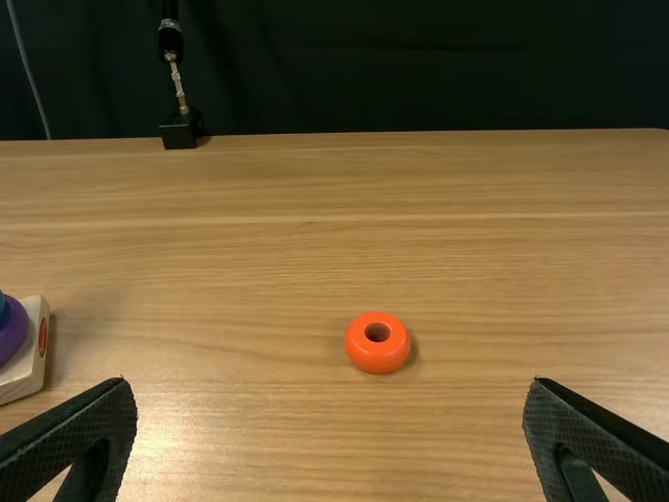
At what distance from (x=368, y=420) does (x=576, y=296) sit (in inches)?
7.84

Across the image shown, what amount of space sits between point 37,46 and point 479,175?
29.04 inches

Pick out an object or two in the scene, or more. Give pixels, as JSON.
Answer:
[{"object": "orange ring", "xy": [379, 360]}]

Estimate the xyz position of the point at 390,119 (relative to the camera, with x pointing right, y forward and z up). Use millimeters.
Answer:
(107, 691, 227)

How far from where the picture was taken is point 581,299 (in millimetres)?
314

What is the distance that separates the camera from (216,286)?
13.46 inches

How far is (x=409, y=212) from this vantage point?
0.421m

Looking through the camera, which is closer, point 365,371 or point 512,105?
point 365,371

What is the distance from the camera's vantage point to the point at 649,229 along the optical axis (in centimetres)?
38.5

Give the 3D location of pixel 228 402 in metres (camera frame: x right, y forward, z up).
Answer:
(-0.063, 0.254, -0.094)

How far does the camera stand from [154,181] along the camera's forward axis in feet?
1.635

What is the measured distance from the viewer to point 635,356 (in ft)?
0.889

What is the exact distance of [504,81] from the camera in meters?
0.636

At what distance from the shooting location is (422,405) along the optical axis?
0.248 m

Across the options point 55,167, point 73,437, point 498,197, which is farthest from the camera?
point 55,167

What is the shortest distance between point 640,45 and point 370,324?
0.637 meters

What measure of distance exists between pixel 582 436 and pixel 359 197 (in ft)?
1.281

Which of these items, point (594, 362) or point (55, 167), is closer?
point (594, 362)
